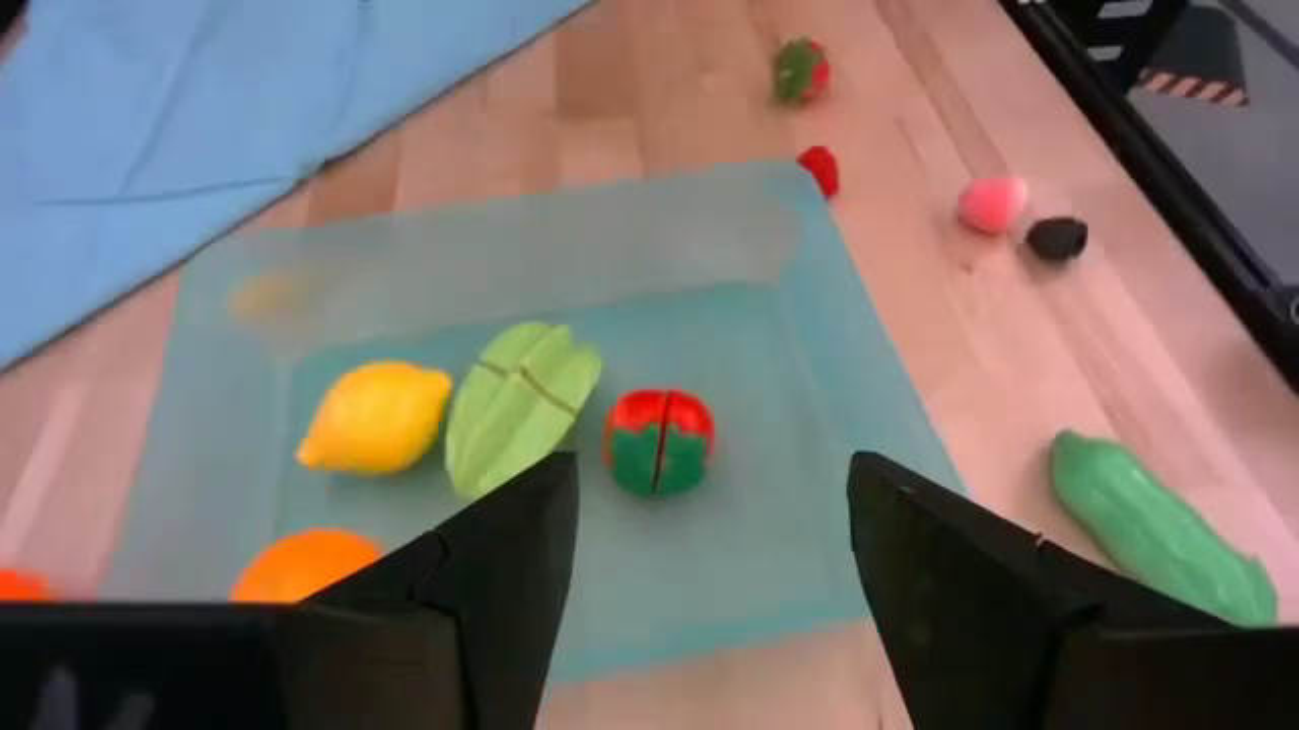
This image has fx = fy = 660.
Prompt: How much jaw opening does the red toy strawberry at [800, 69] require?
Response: 3.3 centimeters.

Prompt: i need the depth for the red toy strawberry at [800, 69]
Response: 39.3 centimeters.

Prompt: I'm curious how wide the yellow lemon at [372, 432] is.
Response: 4.5 centimeters.

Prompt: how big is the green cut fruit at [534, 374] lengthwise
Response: 7.8 centimeters.

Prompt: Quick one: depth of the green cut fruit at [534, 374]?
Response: 25.5 centimeters.

